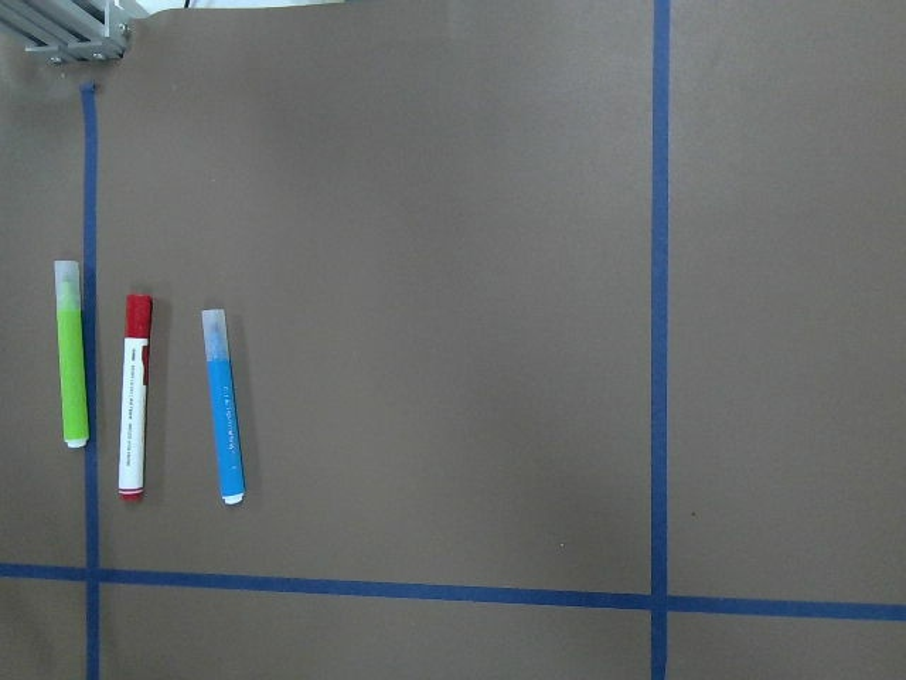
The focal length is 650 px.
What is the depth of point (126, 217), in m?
0.471
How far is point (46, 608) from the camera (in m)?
0.474
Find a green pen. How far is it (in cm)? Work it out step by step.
Location: (64, 268)
Endpoints: (66, 260), (76, 447)
Span in pixels = √((76 − 66)² + (447 − 260)²) = 187 px
Real span ≈ 13.3 cm
Distance = focal length × real span / span in pixels = 650 × 13.3 / 187 = 46.2 cm
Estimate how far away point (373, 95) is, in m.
0.446
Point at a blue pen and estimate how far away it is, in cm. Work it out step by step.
Location: (228, 446)
Endpoints: (213, 309), (233, 503)
Span in pixels = √((233 − 213)² + (503 − 309)²) = 195 px
Real span ≈ 13.4 cm
Distance = focal length × real span / span in pixels = 650 × 13.4 / 195 = 44.7 cm
